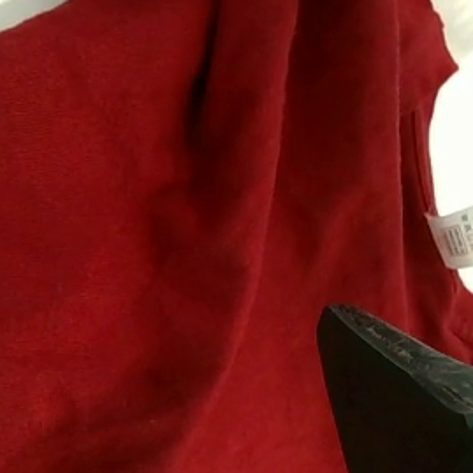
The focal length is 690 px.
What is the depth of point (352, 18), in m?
0.21
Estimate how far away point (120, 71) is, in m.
0.17
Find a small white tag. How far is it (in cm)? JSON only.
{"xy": [461, 236], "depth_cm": 27.8}
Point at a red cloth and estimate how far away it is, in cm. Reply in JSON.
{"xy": [122, 201], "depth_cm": 18.1}
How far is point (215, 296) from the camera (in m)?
0.19
